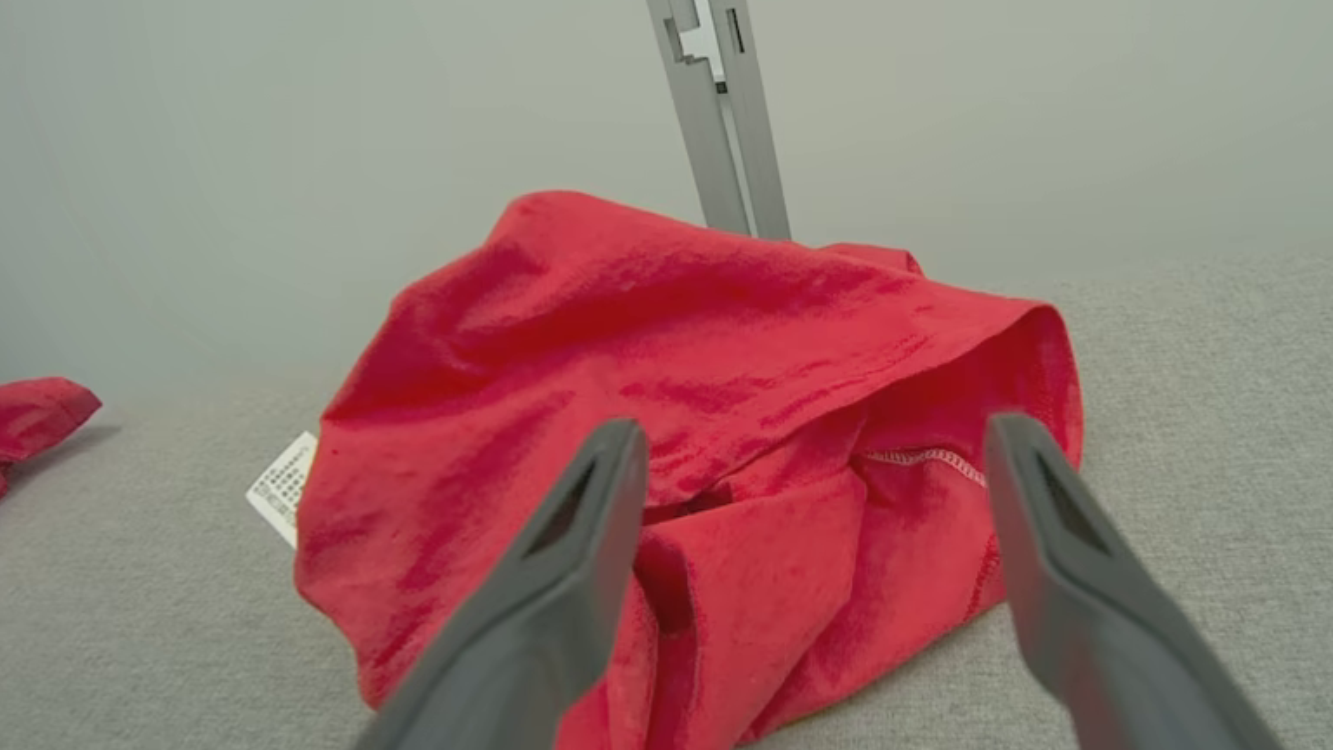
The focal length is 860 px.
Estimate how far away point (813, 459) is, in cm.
27.5
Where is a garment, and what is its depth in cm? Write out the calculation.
Pixel: (811, 370)
Endpoints: (500, 222), (851, 694)
Span in the image = sqrt((851 - 500)^2 + (694 - 222)^2) = 588 px
Real span ≈ 17.7 cm
Distance from the camera = focal length * real span / span in the image = 860 * 17.7 / 588 = 25.9 cm
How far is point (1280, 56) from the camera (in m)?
0.654
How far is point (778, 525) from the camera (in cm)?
25.0
